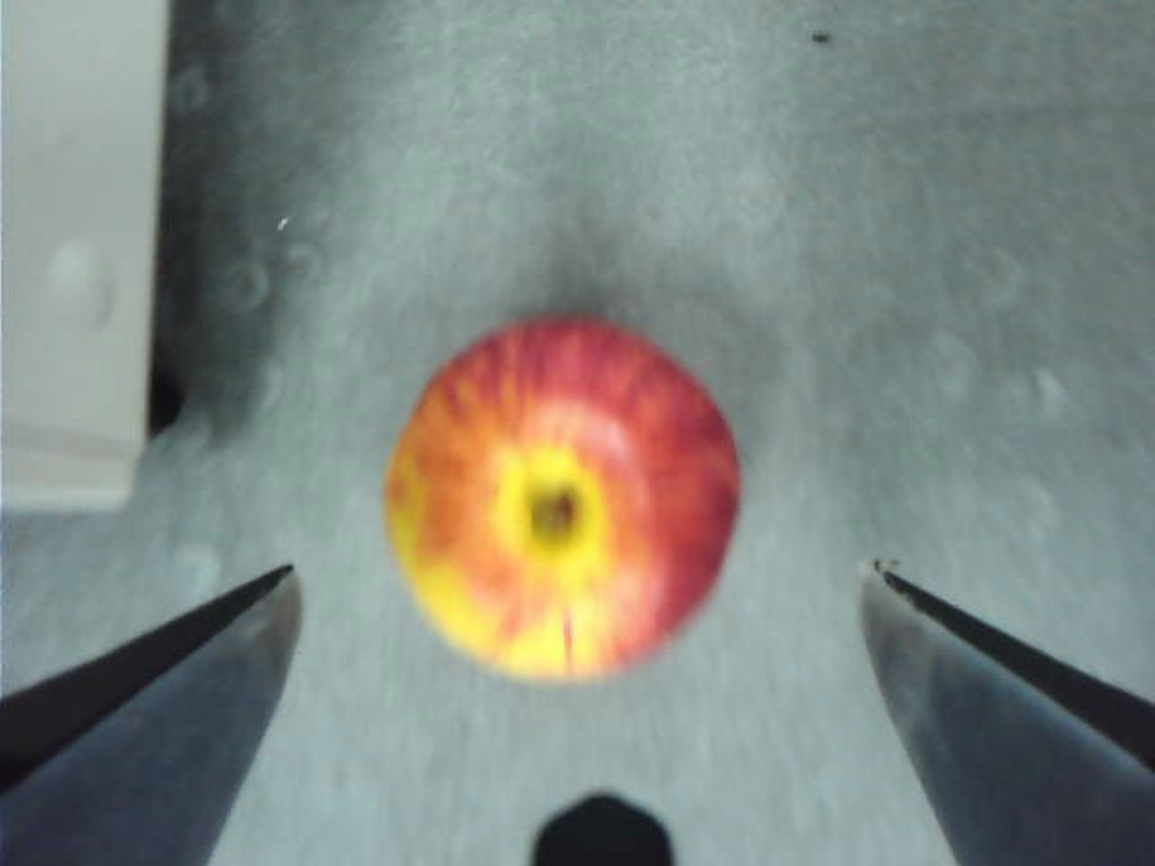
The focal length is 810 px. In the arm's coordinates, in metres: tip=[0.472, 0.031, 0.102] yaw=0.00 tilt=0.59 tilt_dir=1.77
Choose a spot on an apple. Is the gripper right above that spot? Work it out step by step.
Apple: pixel (563, 497)
Going straight down, the gripper lands at: (606, 589)
Gap right in the image: about -0.008 m
Gap up in the image: about 0.018 m
Image right, in the arm's axes = (cos(yaw), sin(yaw)) = (cos(0.00), sin(0.00)) = (1.000, 0.000)
Image up, in the arm's axes = (-sin(yaw), cos(yaw)) = (0.000, 1.000)
Move = gap right * image right + gap up * image up = -0.008 * (1.000, 0.000) + 0.018 * (0.000, 1.000) = (-0.008, 0.018) m
Goal = tip + move = (0.472, 0.031) + (-0.008, 0.018) = (0.464, 0.049) m
Length of the move = sqrt((-0.008)^2 + 0.018^2) = 0.01970 m
Lined up (within 0.02 m)? 0.01970 < 0.02, so yes
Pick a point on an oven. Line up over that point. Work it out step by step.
Oven: pixel (73, 253)
Going straight down, the gripper lands at: (606, 589)
Gap right in the image: about -0.115 m
Gap up in the image: about 0.070 m
Image right, in the arm's axes = (cos(yaw), sin(yaw)) = (cos(0.00), sin(0.00)) = (1.000, 0.000)
Image up, in the arm's axes = (-sin(yaw), cos(yaw)) = (0.000, 1.000)
Move = gap right * image right + gap up * image up = -0.115 * (1.000, 0.000) + 0.070 * (0.000, 1.000) = (-0.115, 0.070) m
Goal = tip + move = (0.472, 0.031) + (-0.115, 0.070) = (0.357, 0.101) m
Length of the move = sqrt((-0.115)^2 + 0.070^2) = 0.135 m
Lined up before moving (within 0.02 m)? 0.135 >= 0.02, so no
